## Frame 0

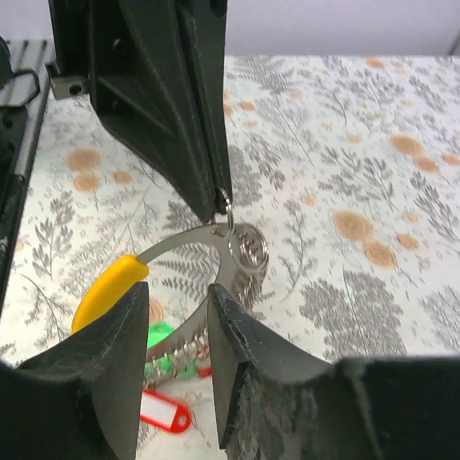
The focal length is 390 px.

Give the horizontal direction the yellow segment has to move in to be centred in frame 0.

Right

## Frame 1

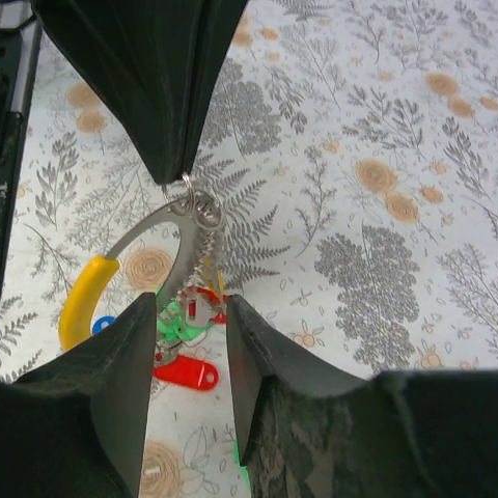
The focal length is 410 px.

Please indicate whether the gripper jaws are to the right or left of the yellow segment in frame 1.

Right

